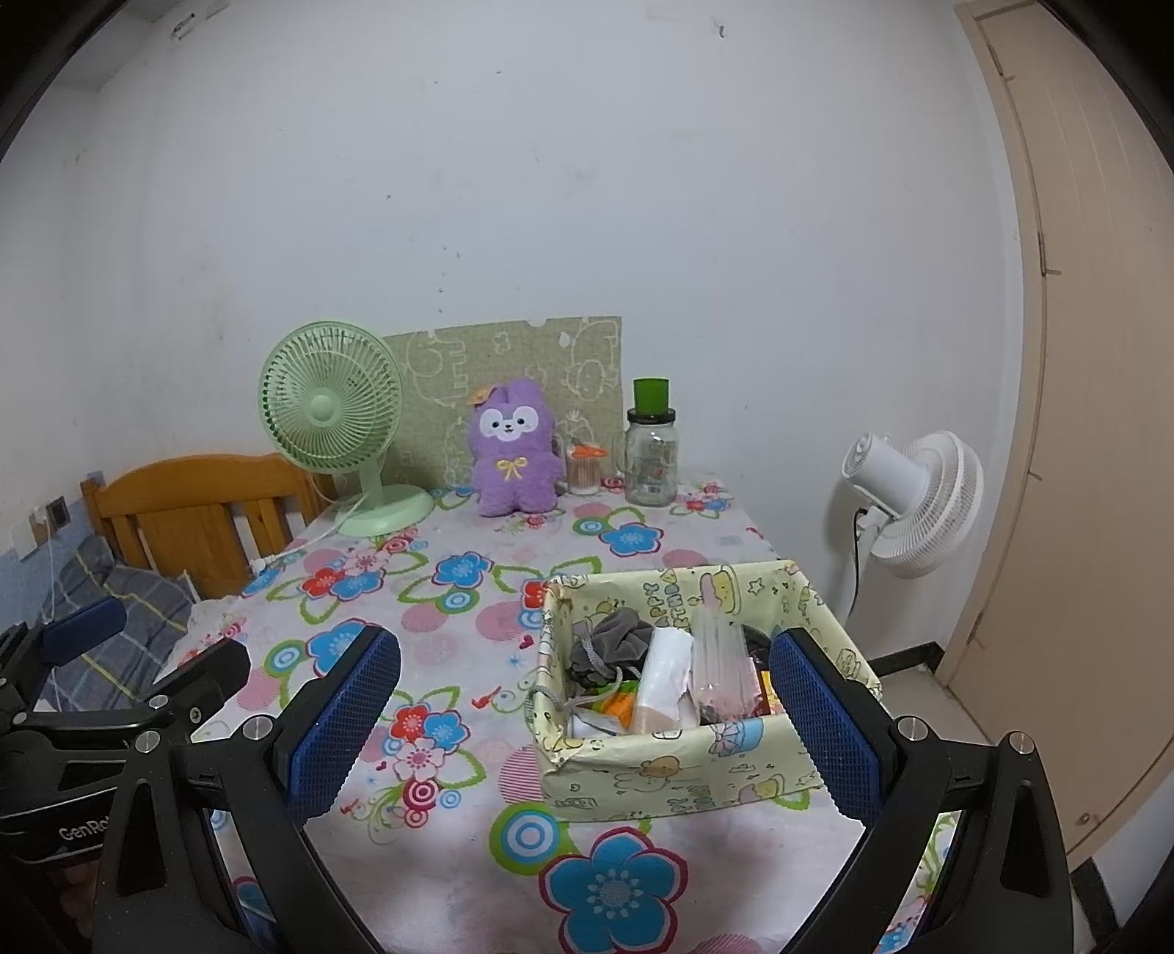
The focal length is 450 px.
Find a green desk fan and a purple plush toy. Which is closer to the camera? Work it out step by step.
Green desk fan: pixel (332, 382), depth ≈ 50.8 cm
Purple plush toy: pixel (511, 432), depth ≈ 67.3 cm
Depths: 50.8 < 67.3
Answer: green desk fan
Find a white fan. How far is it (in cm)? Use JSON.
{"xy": [923, 492], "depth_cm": 63.4}
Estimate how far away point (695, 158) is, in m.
0.60
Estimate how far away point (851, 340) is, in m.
0.73
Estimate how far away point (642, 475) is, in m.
0.67
